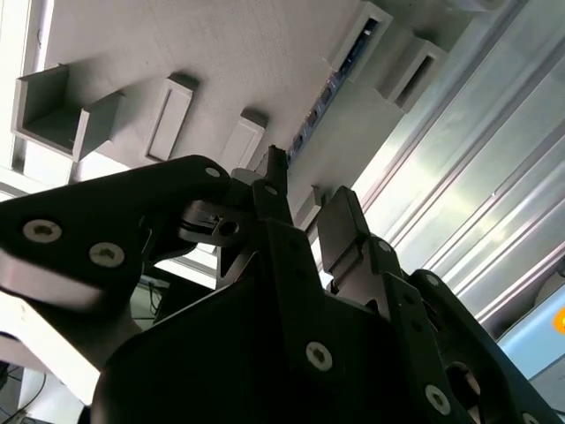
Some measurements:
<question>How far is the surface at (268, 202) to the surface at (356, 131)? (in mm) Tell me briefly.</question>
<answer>Around 132 millimetres.</answer>
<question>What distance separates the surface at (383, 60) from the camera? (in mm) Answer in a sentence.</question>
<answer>The camera is 201 millimetres from the surface at (383, 60).</answer>
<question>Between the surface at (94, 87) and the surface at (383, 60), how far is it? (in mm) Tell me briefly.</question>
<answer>About 176 millimetres apart.</answer>
